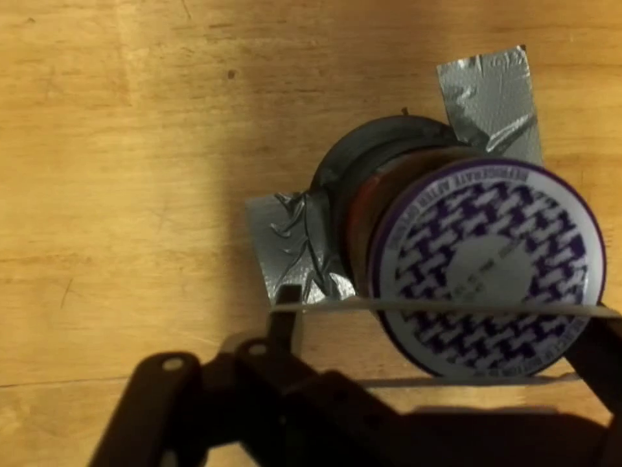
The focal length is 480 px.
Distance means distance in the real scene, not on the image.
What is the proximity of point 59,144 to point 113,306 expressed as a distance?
0.089 meters

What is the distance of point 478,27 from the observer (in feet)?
0.791

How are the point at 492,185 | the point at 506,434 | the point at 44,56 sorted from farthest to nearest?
1. the point at 44,56
2. the point at 492,185
3. the point at 506,434

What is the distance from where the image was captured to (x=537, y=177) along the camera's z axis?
0.393 feet

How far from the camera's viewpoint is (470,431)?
89 millimetres

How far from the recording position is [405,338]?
0.428ft

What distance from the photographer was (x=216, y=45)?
0.799 feet

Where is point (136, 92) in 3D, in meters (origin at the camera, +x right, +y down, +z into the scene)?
(-0.088, -0.072, 0.248)

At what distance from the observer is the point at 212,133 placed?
0.251m

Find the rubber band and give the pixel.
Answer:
(473,308)

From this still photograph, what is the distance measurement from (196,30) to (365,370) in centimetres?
20.4

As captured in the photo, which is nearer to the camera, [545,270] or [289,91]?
[545,270]

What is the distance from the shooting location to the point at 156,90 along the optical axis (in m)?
0.247

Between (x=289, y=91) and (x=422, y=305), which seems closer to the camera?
(x=422, y=305)

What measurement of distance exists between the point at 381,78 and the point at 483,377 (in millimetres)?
166

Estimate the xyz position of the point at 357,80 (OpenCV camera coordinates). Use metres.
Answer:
(0.024, -0.080, 0.246)

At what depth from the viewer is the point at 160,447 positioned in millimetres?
85

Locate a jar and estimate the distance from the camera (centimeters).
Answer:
(486, 253), 12.4 centimeters

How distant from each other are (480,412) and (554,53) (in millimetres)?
218
